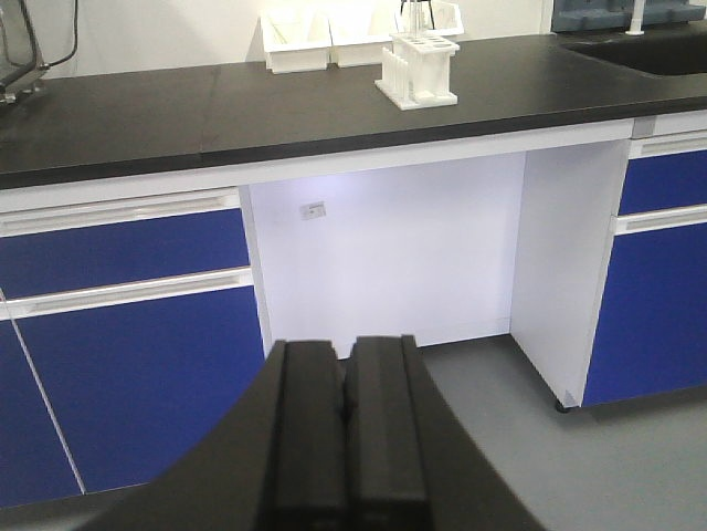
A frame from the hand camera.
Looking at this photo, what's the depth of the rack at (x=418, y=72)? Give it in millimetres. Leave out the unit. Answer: 950
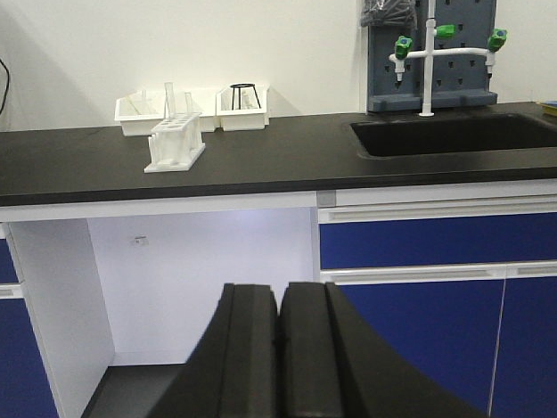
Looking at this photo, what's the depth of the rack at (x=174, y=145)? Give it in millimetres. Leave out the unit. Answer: 1000
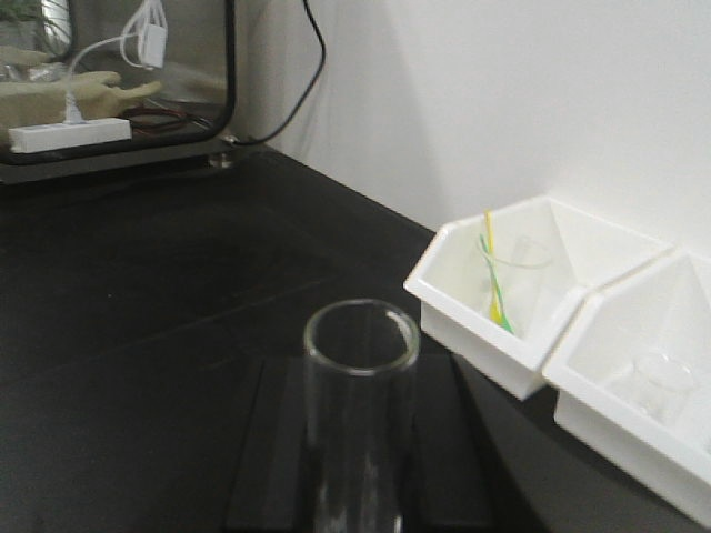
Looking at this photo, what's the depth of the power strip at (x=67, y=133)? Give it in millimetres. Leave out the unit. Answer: 842
